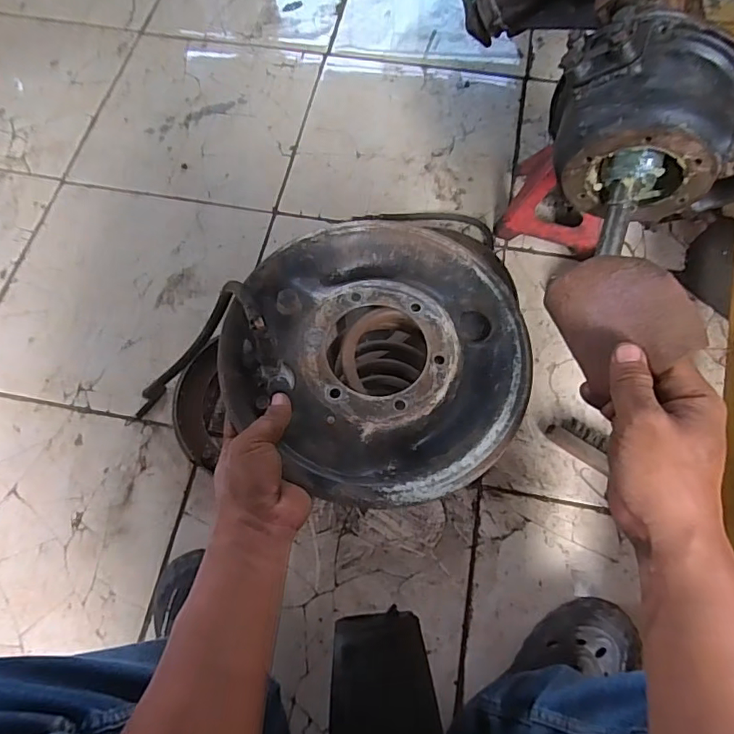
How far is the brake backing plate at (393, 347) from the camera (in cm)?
45.5
